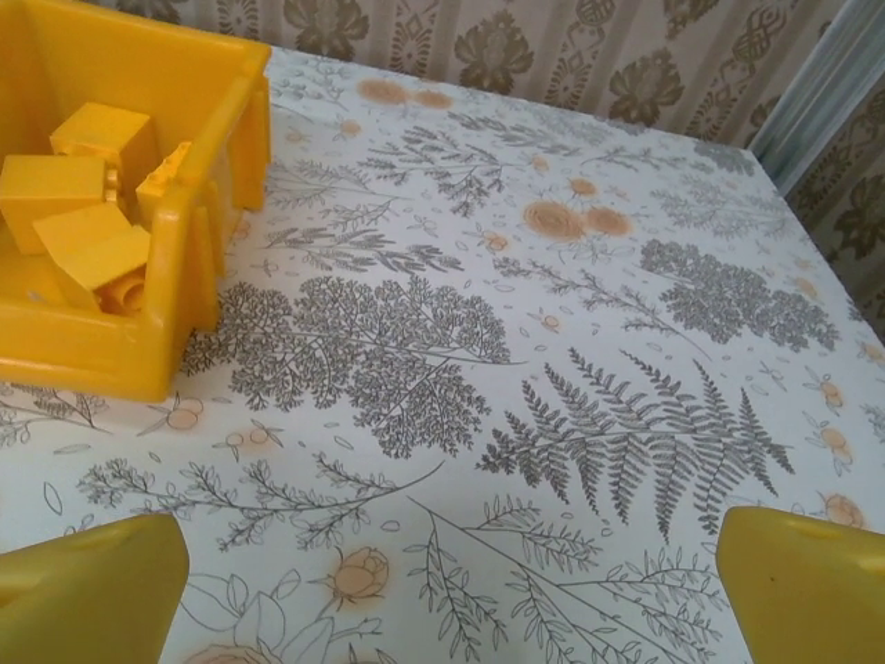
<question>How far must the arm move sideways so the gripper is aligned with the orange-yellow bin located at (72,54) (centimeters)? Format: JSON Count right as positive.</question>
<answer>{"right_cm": -17.5}</answer>
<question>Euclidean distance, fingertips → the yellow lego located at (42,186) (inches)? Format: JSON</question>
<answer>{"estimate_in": 9.5}</answer>
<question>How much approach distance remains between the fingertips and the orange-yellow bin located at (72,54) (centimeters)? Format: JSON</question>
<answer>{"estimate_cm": 21.4}</answer>
